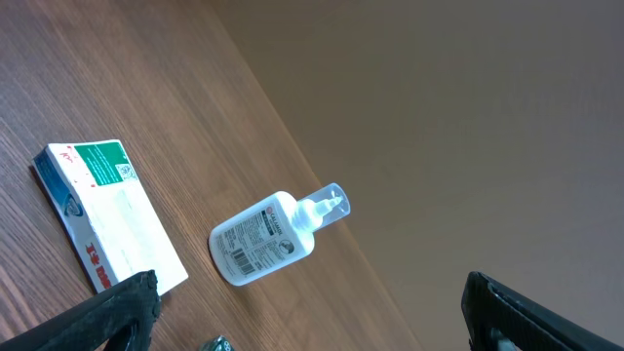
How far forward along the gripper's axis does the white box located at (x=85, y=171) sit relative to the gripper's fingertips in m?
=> Around 0.118 metres.
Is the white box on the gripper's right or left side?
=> Left.
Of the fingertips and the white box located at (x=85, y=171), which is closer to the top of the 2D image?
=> The white box located at (x=85, y=171).
